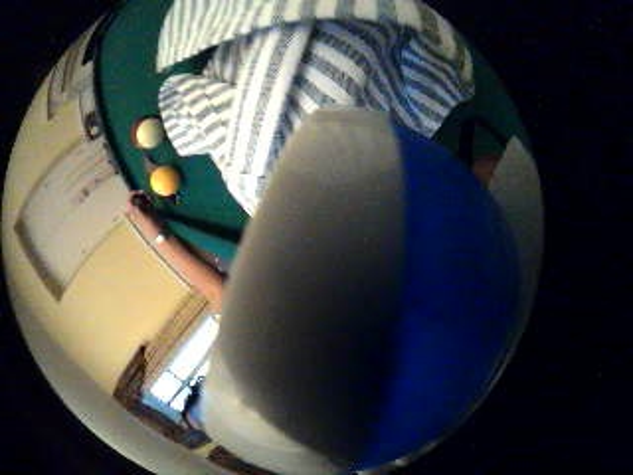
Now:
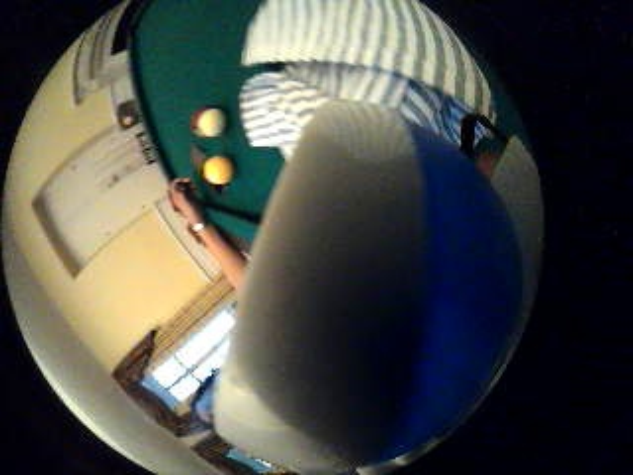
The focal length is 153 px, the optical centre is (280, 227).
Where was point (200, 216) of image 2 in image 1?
[159, 228]
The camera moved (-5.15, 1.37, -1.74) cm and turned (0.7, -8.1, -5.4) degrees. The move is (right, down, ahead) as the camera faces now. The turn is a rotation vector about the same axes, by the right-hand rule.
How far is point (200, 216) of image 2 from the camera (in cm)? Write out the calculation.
In image 1: (159, 228)
Lens distortion: too large to triangulate
Depth ~ 44.5 cm
